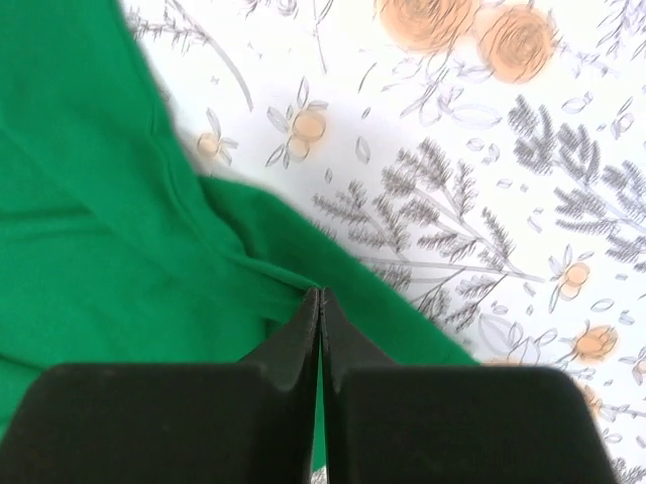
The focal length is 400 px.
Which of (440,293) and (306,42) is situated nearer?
(306,42)

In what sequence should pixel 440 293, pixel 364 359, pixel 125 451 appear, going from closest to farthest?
pixel 125 451
pixel 364 359
pixel 440 293

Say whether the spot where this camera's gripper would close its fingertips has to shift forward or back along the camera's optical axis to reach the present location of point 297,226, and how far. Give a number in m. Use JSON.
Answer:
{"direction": "forward", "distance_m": 0.020}

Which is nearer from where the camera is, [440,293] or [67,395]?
[67,395]

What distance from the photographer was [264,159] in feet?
0.541

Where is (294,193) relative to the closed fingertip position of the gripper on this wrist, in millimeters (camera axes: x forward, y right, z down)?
(20, -11, -42)

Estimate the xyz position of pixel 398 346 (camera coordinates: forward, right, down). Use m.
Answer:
(0.183, 0.035, 0.046)

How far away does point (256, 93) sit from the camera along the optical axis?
0.158 m

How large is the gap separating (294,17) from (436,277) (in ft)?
0.404

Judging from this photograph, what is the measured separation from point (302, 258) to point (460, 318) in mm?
80

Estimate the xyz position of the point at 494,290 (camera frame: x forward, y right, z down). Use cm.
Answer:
(18.3, 7.9, 2.1)

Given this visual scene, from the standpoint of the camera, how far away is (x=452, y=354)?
7.19 inches

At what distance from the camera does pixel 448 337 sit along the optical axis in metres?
0.182

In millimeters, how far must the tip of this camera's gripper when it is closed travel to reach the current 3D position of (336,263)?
28

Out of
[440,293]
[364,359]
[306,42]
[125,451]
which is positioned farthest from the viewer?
[440,293]

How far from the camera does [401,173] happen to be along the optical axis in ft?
0.549

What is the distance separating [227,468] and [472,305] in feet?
0.568

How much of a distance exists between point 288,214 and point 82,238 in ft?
0.295

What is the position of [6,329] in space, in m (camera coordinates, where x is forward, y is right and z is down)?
(0.178, -0.144, 0.038)

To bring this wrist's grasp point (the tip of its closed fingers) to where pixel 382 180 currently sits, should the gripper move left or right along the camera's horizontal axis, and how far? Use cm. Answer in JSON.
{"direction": "right", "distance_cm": 2.6}

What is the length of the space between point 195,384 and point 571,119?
0.183 m

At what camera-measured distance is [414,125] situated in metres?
0.162

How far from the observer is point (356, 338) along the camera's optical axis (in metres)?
0.096

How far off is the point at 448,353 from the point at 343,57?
13.6cm

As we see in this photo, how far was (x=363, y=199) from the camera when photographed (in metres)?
0.170

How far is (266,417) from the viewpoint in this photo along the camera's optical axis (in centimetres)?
4.2
